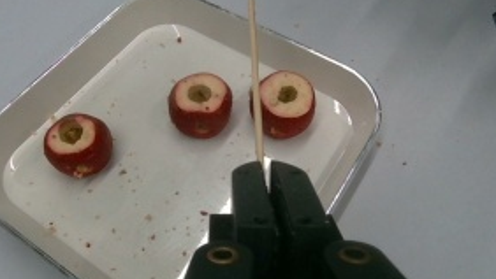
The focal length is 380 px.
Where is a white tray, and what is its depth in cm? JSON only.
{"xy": [116, 225], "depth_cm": 16.8}
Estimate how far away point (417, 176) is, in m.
0.18
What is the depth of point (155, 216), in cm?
16.9
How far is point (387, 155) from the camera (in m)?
0.19
